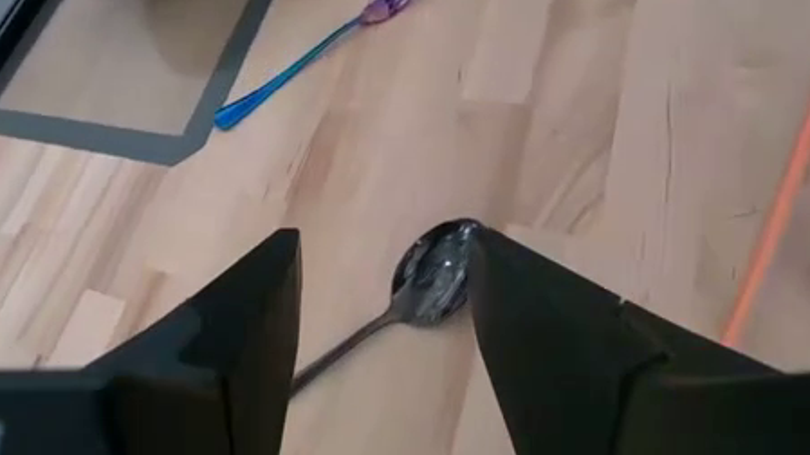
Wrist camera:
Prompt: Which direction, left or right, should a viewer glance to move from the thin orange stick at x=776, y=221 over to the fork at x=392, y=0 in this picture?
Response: Left.

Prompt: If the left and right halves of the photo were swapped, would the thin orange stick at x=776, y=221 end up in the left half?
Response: Yes.

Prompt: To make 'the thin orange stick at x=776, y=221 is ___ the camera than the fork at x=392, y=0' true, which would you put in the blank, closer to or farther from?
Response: Closer to.

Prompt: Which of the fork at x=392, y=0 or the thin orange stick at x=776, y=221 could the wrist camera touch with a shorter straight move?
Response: The thin orange stick.

